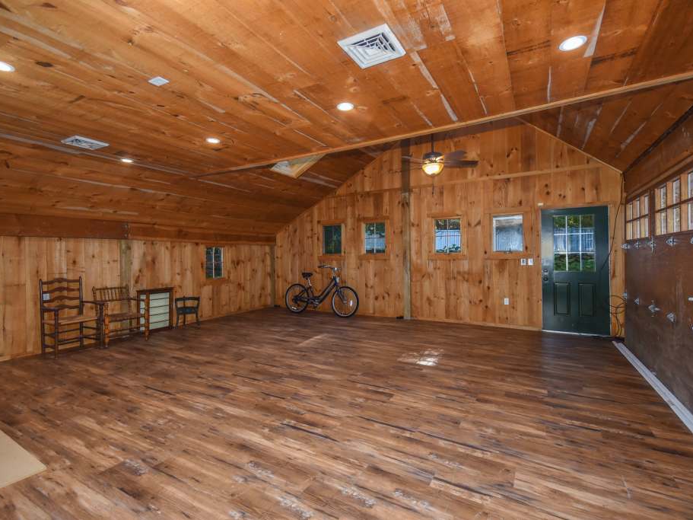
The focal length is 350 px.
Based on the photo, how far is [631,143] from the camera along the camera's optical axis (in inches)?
153

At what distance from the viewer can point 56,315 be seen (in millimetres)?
4517

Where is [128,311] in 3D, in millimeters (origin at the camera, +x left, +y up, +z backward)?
(3690, -861, -5846)

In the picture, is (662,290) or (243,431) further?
(662,290)

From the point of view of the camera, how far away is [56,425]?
273cm

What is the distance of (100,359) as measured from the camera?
14.7 ft

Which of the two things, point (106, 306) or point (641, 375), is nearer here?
point (641, 375)

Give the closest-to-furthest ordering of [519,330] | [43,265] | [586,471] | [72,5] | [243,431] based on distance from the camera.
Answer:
[72,5] < [586,471] < [243,431] < [43,265] < [519,330]

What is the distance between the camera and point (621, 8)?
5.56 feet

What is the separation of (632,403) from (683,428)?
457 millimetres

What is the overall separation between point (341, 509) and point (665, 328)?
349 cm

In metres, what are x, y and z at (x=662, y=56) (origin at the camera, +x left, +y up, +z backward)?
(-1.86, 1.20, -2.03)

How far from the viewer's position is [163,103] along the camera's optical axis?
2734 mm

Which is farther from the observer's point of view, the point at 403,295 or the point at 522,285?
the point at 403,295

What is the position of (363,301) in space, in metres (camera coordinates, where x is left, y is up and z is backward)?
(-0.39, -0.92, -7.61)

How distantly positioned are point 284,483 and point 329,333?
3.83 meters

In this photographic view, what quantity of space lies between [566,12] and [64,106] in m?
3.47

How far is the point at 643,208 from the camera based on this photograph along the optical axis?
4088 millimetres

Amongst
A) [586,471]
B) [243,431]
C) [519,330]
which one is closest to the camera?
[586,471]

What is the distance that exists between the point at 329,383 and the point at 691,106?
3871mm

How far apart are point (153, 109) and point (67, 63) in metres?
0.69

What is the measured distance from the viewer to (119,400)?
3195 mm

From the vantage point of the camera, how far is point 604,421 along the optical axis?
2.72 metres
